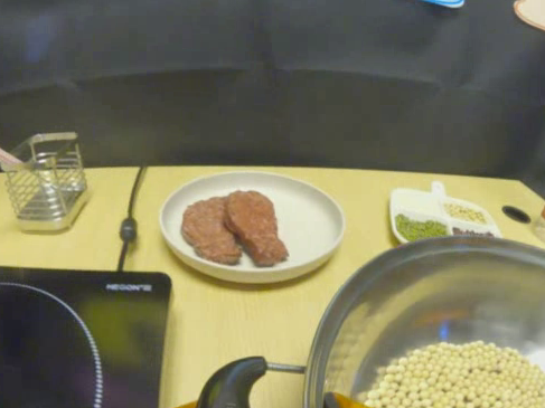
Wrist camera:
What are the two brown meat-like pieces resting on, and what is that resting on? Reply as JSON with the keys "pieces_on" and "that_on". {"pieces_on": "white plate", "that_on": "wooden table"}
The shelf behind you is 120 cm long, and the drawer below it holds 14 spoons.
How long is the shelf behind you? 120 cm
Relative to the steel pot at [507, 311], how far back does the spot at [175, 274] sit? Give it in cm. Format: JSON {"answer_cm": 12.6}
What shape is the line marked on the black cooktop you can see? Circular, partly out of view
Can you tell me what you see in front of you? I see a light wooden table with a plate of brown meat-like patties, a black cooktop, a small wire basket, a divided white dish of beans, and a large metal pan holding pale round beans, all in front of a dark backdrop.
